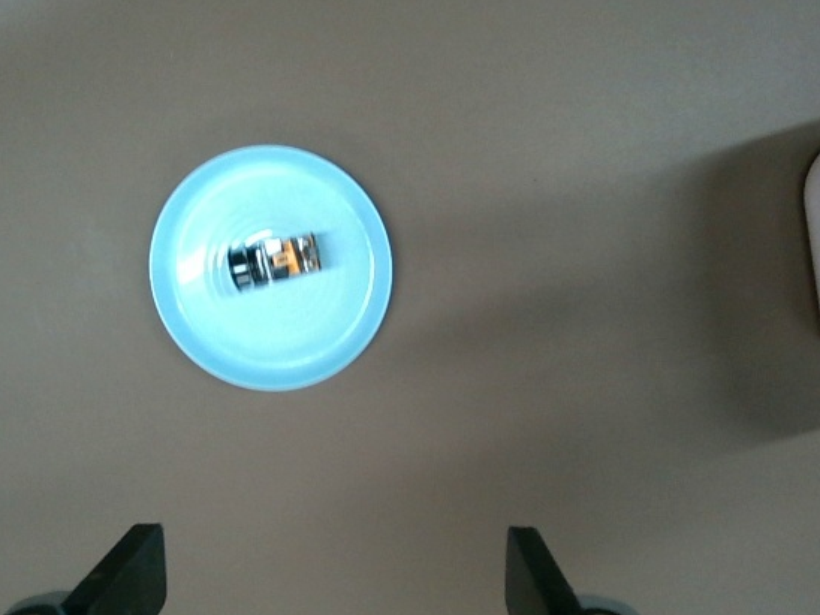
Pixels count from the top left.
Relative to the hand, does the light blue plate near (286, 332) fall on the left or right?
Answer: left
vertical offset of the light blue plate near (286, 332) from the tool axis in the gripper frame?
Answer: 4.0 centimeters up
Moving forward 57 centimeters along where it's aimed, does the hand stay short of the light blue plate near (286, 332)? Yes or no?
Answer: no
